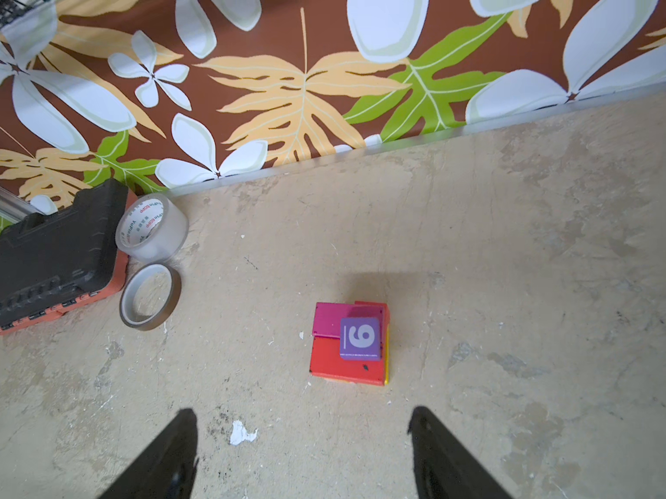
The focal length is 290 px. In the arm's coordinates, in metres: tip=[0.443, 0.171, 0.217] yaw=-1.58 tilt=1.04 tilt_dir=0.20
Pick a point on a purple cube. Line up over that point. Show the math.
Purple cube: pixel (361, 345)
Where the gripper would land: (375, 437)
Gap right in the picture ≈ 0.005 m (as if seen from straight overhead; perspective puts the point's pixel left of the landing spot)
Gap up in the picture ≈ 0.056 m
Picture right, in the arm's axes = (cos(yaw), sin(yaw)) = (cos(-1.58), sin(-1.58)) = (-0.009, -1.000)
Picture up, in the arm's axes = (-sin(yaw), cos(yaw)) = (1.000, -0.009)
Move = gap right × picture right + gap up × picture up = 0.005 × (-0.009, -1.000) + 0.056 × (1.000, -0.009) = (0.056, -0.006) m
New position = tip + move = (0.443, 0.171) + (0.056, -0.006) = (0.499, 0.165) m
Distance to move = √(0.056² + (-0.006)²) = 0.056 m
Already lined up (within 0.02 m)? 0.056 ≥ 0.02, so no
